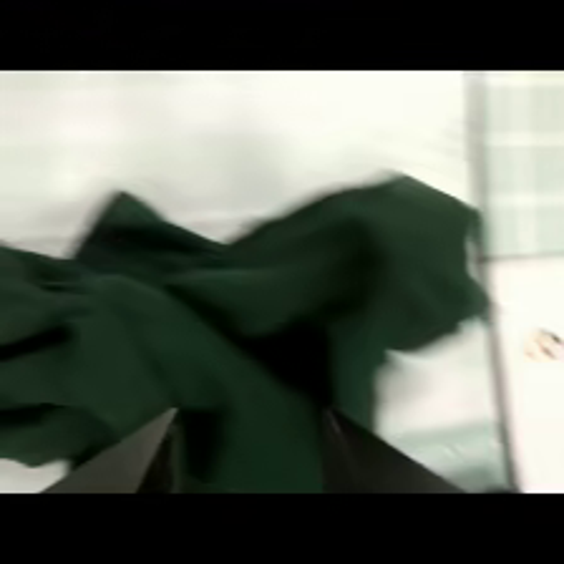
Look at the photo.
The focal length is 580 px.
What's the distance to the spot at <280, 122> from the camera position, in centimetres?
42.5 centimetres

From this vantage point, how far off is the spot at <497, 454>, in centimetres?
42.4 centimetres

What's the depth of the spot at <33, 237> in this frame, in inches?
15.7 inches

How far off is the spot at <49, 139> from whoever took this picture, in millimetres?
404 millimetres

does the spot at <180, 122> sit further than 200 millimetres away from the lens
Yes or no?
Yes

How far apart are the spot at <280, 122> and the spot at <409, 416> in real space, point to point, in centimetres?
23.6 centimetres

